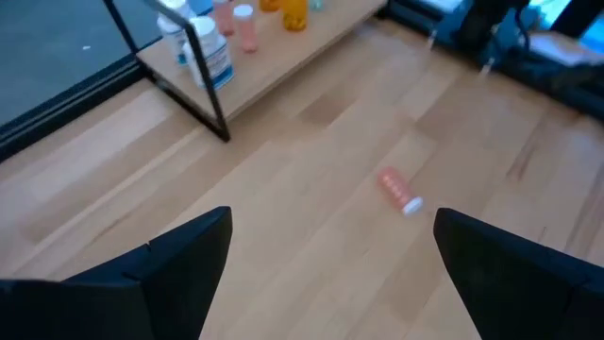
### Explaining to a person looking back at the camera: is the white bottle at pixel (212, 41) on their right or left relative to the white round cap at pixel (413, 206)?
right

### If someone pokes the right side of the white round cap at pixel (413, 206) from the camera's perspective, does it slide closer or farther with respect to the white bottle at pixel (212, 41)?
closer

### If the photo were a map with north at the top, would the white bottle at pixel (212, 41) be north of the white round cap at pixel (413, 206)?
yes

